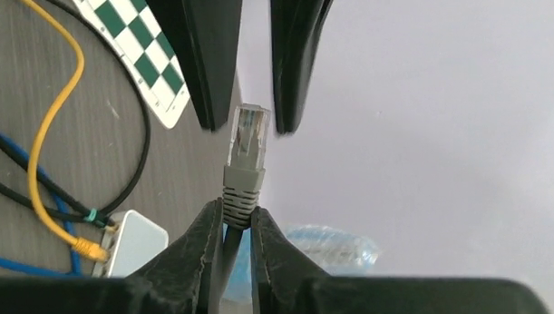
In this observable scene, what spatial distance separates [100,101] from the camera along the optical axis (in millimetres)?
412

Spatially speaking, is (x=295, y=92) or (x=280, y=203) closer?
(x=295, y=92)

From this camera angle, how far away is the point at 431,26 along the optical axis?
64.4 centimetres

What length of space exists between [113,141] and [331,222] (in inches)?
15.54

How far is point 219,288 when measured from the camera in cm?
10.9

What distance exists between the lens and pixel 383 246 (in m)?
0.639

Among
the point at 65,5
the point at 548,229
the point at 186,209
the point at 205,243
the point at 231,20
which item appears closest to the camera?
the point at 205,243

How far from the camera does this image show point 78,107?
0.383 meters

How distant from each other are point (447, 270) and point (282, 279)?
60.0 cm

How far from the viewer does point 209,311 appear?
0.269ft

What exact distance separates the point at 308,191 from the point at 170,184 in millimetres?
280

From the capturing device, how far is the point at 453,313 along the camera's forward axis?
0.110 ft

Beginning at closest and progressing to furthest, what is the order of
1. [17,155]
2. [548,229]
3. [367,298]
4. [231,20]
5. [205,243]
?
[367,298] < [205,243] < [231,20] < [17,155] < [548,229]

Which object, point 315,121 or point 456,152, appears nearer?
point 456,152

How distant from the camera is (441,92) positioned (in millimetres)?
630

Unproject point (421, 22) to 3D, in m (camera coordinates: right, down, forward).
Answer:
(0.229, -0.215, 0.650)

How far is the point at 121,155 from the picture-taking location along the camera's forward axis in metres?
0.422

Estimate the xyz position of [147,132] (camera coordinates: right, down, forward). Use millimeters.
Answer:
(-158, -30, 466)

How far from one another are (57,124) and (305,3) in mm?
330

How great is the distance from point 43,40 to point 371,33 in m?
0.506

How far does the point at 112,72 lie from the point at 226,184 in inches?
14.36

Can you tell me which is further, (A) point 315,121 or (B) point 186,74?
(A) point 315,121

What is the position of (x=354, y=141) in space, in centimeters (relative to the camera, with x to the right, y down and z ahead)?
(12.8, -2.6, 67.2)
